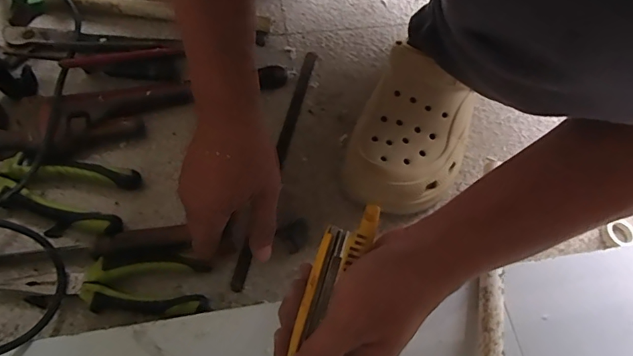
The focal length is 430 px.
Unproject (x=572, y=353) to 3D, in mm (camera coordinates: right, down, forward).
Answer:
(224, 154, 386)

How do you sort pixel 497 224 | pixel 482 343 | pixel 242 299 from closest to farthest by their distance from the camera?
pixel 497 224, pixel 482 343, pixel 242 299

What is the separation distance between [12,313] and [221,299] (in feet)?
0.595

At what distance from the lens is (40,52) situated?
1.636 ft

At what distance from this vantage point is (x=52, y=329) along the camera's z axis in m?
0.379

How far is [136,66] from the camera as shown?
48.1 centimetres

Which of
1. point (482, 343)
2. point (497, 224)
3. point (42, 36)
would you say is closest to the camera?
point (497, 224)

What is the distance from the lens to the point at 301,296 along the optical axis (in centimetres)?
29.4

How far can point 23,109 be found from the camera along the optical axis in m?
0.441

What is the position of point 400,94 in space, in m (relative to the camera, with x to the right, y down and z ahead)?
(0.086, -0.086, 0.445)

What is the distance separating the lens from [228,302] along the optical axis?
40.4 centimetres

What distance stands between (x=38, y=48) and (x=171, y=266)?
0.320 metres

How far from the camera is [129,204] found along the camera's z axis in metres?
0.438

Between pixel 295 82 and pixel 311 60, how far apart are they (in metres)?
0.040

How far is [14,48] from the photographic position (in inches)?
19.62

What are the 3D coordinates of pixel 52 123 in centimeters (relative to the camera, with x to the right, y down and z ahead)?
(-26.6, -5.5, 43.0)

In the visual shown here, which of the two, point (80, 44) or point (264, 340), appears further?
point (80, 44)

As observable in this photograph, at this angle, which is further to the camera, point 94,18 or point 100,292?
point 94,18

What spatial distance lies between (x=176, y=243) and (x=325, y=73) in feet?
0.906

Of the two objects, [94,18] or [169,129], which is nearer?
[169,129]

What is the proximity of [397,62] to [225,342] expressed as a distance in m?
0.321

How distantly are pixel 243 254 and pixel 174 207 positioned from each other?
0.087 m

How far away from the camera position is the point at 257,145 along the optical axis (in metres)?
0.355
